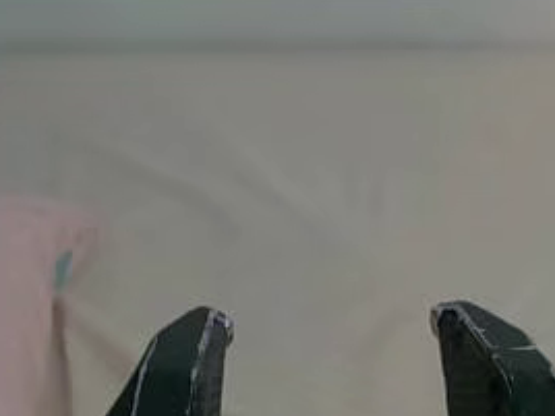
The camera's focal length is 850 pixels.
is the camera less than 49cm away from the spot at (129, 158)
(a) Yes (b) No
b

Depth reading at the spot at (65, 23)?
(a) 92.2cm (b) 259.7cm (c) 154.7cm (d) 54.9cm
a

From this vantage point, how far off is the spot at (23, 21)?
(a) 155.2cm (b) 91.3cm
b

What is the depth value of the spot at (365, 315)?
(a) 29.5cm (b) 19.9cm (c) 64.9cm (d) 43.8cm
c

Estimate the camera's range to the spot at (369, 85).
(a) 91.9cm (b) 139.2cm
a

Find the distance between the spot at (154, 307) and the camera.
(a) 34.5cm (b) 64.4cm
b

Let me know the depth of the spot at (108, 208).
(a) 73.8cm (b) 268.2cm (c) 140.6cm
a

Estimate the distance that separates the spot at (108, 208) and the spot at (129, 158).
(a) 12.7cm (b) 22.6cm (c) 7.2cm
c

